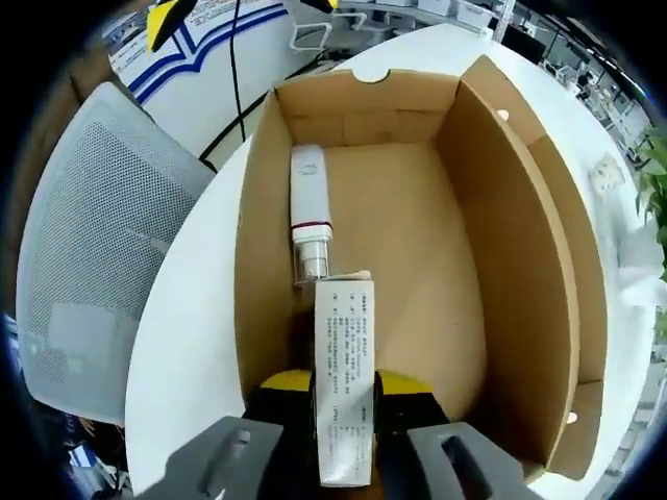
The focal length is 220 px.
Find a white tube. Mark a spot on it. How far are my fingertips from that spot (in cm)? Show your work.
Where the fingertips would meet: at (363, 358), depth ≈ 12.8 cm
White tube: at (309, 193), depth ≈ 15.1 cm
Ahead = object depth − fingertip depth = 15.1 − 12.8 = 2.3 cm
Right of the fingertips ≈ -3.7 cm
Down from the fingertips ≈ -11.0 cm
Straight-line distance = √(ahead² + right² + down²) = √(2.3² + (-3.7)² + (-11.0)²) = 11.8 cm
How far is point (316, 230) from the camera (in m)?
0.14
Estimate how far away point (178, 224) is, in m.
0.24
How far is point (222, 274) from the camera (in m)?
0.17
